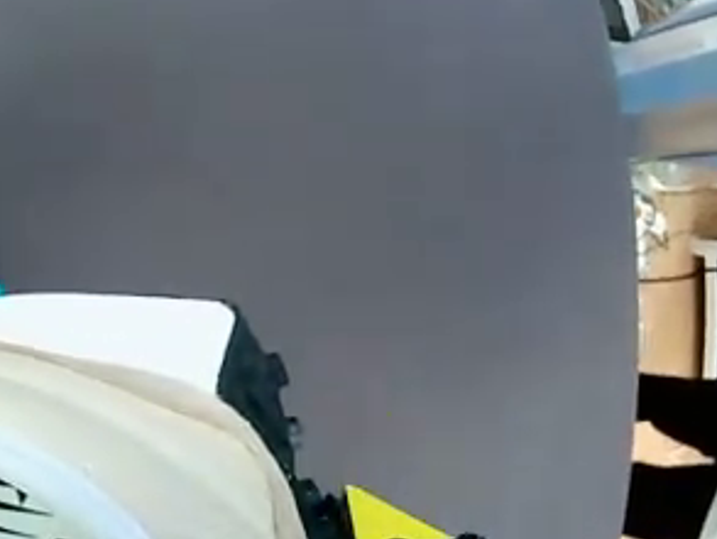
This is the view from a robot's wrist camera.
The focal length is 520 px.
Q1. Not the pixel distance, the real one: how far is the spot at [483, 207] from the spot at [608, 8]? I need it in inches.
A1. Close to 41.2 in.

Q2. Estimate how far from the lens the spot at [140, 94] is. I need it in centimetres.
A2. Around 36.0 cm.

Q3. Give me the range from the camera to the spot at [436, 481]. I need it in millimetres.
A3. Somewhere near 474 mm.

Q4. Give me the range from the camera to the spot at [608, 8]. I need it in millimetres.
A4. Roughly 1114 mm from the viewpoint.

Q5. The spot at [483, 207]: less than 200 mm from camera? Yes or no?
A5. No.

